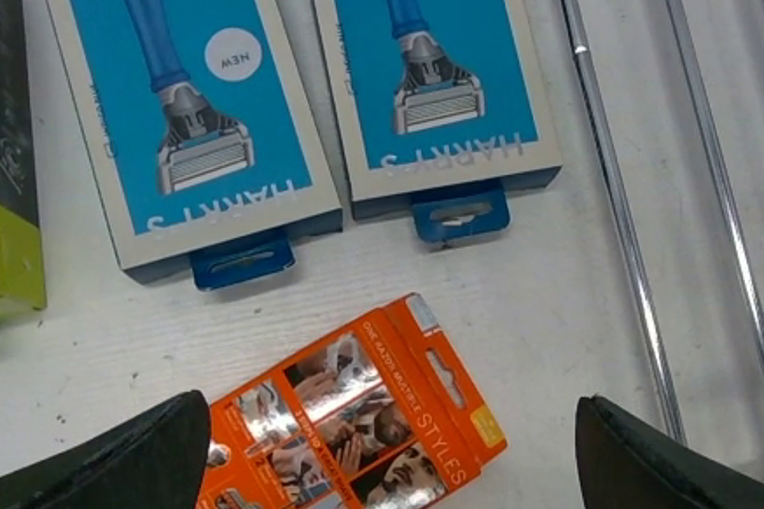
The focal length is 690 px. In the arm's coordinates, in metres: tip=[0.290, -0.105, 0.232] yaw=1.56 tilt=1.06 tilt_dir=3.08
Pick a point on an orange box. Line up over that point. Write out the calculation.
Orange box: pixel (345, 441)
Where the gripper would land: (377, 427)
Gap right in the image ≈ -0.016 m
Gap up in the image ≈ -0.006 m
Image right, in the arm's axes = (cos(yaw), sin(yaw)) = (cos(1.56), sin(1.56)) = (0.011, 1.000)
Image up, in the arm's axes = (-sin(yaw), cos(yaw)) = (-1.000, 0.011)
Move = gap right × image right + gap up × image up = -0.016 × (0.011, 1.000) + (-0.006) × (-1.000, 0.011) = (0.006, -0.016) m
New position = tip + move = (0.290, -0.105) + (0.006, -0.016) = (0.296, -0.121) m
Length of the move = √(0.006² + (-0.016)²) = 0.017 m
Lined up to begin with (within 0.02 m)? 0.017 < 0.02, so yes
